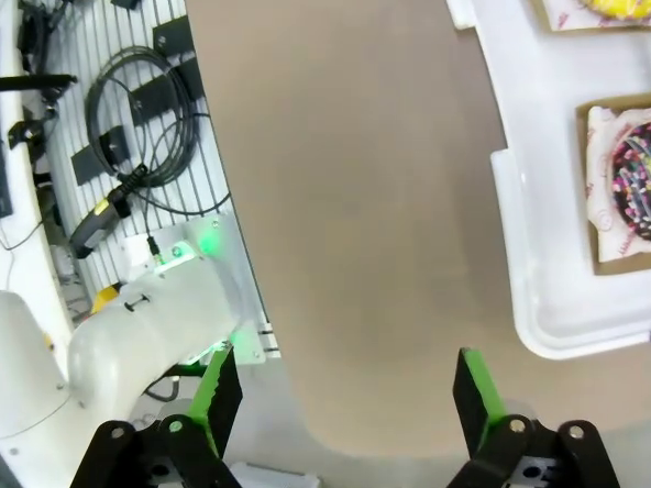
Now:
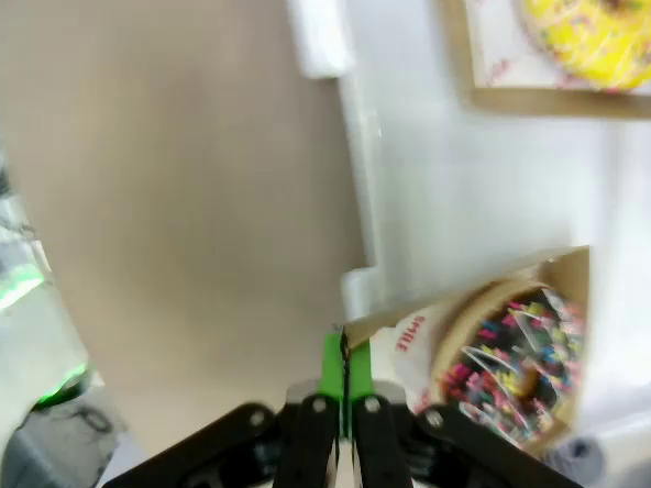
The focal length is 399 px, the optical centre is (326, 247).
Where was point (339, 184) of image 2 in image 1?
[481, 102]
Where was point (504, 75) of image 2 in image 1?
[566, 22]
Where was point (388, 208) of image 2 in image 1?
[516, 111]
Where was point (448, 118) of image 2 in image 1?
[541, 51]
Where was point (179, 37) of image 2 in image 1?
[366, 19]
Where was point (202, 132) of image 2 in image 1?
[387, 77]
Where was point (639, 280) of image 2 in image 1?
out of view
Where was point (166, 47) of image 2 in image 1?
[357, 26]
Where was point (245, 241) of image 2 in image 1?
[420, 151]
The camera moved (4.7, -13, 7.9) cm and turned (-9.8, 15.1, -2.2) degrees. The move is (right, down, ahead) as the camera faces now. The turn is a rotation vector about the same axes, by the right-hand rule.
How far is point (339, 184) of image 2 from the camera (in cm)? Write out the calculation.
In image 1: (481, 102)
Lens distortion: too large to triangulate
Depth by eye ≈ 21.4 cm
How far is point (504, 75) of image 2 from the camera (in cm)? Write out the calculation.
In image 1: (566, 22)
Lens distortion: too large to triangulate
Depth by eye ≈ 17.2 cm
